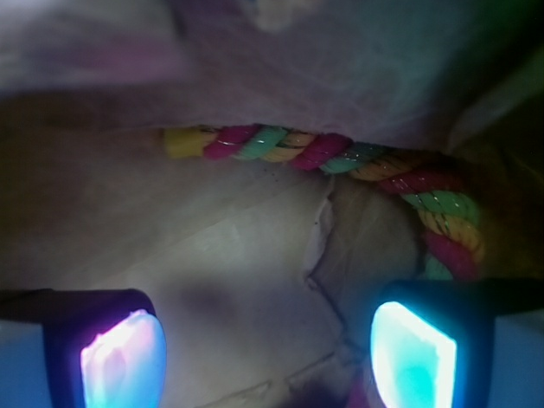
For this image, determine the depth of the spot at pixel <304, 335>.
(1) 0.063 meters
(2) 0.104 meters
2

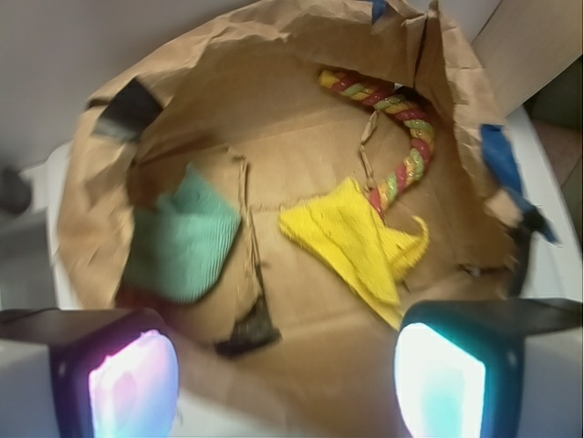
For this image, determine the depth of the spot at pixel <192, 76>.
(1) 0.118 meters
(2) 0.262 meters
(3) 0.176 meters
3

